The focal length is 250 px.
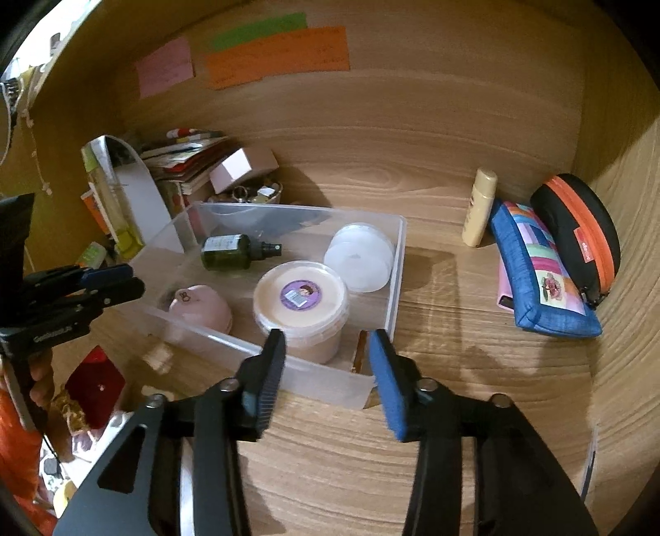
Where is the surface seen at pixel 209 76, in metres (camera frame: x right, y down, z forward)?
(-0.174, -0.296, 0.265)

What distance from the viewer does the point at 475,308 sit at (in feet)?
0.76

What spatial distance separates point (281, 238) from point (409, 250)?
0.512 feet

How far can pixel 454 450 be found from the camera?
0.05 metres

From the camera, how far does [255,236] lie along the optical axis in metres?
0.30

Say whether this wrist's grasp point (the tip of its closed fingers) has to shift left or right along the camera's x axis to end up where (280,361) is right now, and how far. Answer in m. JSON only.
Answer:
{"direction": "left", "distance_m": 0.020}

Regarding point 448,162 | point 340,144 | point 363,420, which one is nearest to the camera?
point 363,420

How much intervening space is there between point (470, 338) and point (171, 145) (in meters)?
0.47

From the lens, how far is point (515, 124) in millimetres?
207

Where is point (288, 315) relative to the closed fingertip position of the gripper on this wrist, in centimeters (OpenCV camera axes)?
(-2.6, -1.0, 3.7)

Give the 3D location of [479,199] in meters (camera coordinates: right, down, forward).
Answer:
(0.180, -0.089, 0.251)

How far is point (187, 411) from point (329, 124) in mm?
334

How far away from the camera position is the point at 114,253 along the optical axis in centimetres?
35.6

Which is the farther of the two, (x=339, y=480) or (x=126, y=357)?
(x=126, y=357)

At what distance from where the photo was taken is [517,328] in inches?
8.07

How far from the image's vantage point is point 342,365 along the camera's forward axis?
0.20m

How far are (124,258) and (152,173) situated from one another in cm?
18.3

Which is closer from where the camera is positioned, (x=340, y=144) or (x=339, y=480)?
(x=339, y=480)

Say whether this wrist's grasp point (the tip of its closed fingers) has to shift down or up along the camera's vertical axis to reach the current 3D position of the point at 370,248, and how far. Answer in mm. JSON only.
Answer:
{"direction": "up", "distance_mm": 59}

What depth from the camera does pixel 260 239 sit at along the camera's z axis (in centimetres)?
29.8

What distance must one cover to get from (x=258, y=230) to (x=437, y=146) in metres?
0.25

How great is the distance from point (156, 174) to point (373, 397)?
35.8 centimetres

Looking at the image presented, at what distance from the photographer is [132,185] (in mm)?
283

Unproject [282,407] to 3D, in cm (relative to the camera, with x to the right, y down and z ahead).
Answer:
(-3.4, 10.5, 18.1)

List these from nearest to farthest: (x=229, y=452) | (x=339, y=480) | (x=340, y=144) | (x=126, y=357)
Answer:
1. (x=229, y=452)
2. (x=339, y=480)
3. (x=126, y=357)
4. (x=340, y=144)

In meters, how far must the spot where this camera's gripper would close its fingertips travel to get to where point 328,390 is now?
0.04

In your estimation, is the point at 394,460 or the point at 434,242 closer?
the point at 394,460
